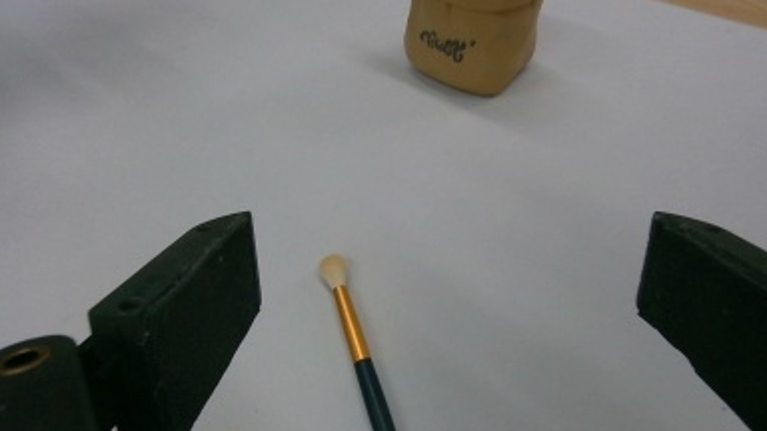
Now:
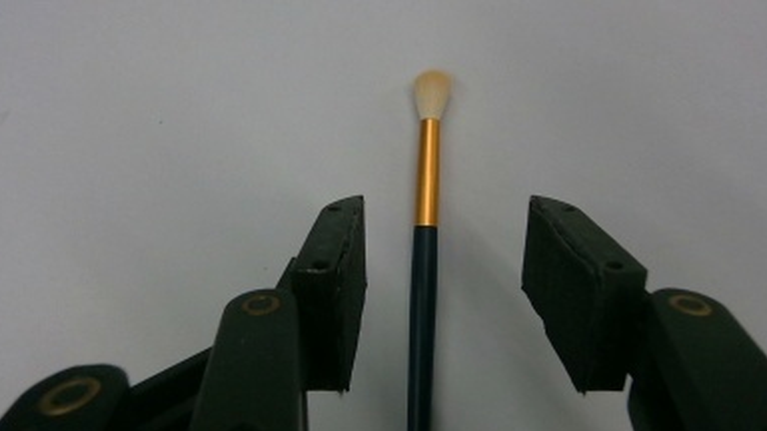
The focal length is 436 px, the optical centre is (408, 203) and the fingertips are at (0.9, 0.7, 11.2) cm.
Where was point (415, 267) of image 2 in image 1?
[365, 395]
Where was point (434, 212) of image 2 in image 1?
[364, 347]
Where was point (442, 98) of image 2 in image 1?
[343, 272]
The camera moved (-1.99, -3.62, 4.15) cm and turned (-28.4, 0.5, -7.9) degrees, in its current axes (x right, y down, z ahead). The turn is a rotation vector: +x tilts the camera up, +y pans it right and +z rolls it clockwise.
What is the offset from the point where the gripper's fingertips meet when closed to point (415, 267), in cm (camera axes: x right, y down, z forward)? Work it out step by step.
Match in image 1: (365, 395)
Lens distortion: small
With the camera's turn undone = (365, 395) rotated by (28.4, -0.5, 7.9) degrees = (355, 161)
Disparity in y = 161 - 267 = -106 px
Pixels from centre = 161 - 203 = -42 px
Depth = (focal length * move down - pixels from centre * move ahead) / disparity = (436 * (-3.62) - (-42) * 4.15) / (-106) = (-1578.32 - (-174.3)) / (-106) = -1404.02 / (-106) = 13.2 cm
Right of the camera = (x - centre x) * depth / focal length = (415 - 408) * 13.2 / 436 = 0.2 cm
Down from the camera = (y - centre y) * depth / focal length = (267 - 203) * 13.2 / 436 = 1.9 cm
From the fingertips = (right, down, depth) - fingertips = (0.2, 1.9, 13.2) - (0.9, 0.7, 11.2) = (-0.7, 1.2, 2.0) cm
Between the fingers? no
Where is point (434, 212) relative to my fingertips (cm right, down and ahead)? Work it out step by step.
Match in image 1: (364, 347)
Lens distortion: small
With the camera's turn undone = (364, 347) rotated by (28.4, -0.5, 7.9) degrees = (358, 118)
Disparity in y = 118 - 212 = -94 px
Pixels from centre = 118 - 203 = -85 px
Depth = (focal length * move down - pixels from centre * move ahead) / disparity = (436 * (-3.62) - (-85) * 4.15) / (-94) = (-1578.32 - (-352.75)) / (-94) = -1225.57 / (-94) = 13.0 cm
Right of the camera = (x - centre x) * depth / focal length = (434 - 408) * 13.0 / 436 = 0.8 cm
Down from the camera = (y - centre y) * depth / focal length = (212 - 203) * 13.0 / 436 = 0.3 cm
From the fingertips = (right, down, depth) - fingertips = (0.8, 0.3, 13.0) - (0.9, 0.7, 11.2) = (-0.1, -0.4, 1.8) cm
Between the fingers? no
